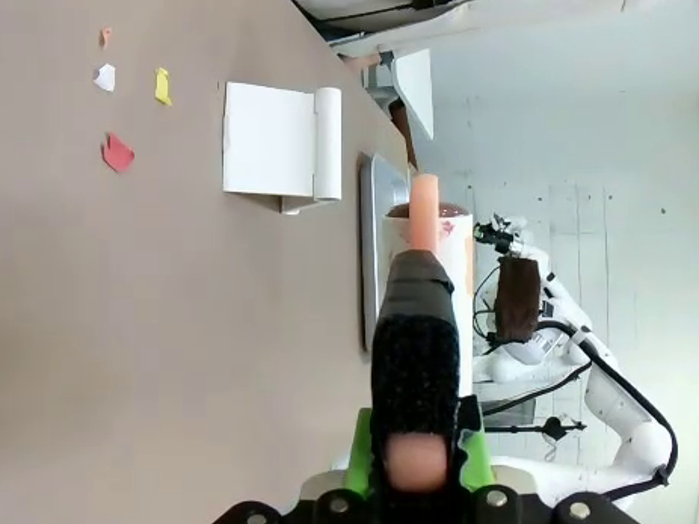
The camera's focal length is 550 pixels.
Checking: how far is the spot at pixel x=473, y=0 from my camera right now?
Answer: 72.0 cm
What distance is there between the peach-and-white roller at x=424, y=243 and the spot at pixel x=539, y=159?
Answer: 393.1 cm
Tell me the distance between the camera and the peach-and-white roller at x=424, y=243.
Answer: 16.2 cm
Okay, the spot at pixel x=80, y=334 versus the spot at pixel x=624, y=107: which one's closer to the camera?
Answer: The spot at pixel x=80, y=334
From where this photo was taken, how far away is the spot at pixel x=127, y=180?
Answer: 35.0 cm
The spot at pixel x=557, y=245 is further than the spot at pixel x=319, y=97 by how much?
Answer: 318.3 cm
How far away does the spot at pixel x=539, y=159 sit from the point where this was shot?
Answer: 377.5 cm
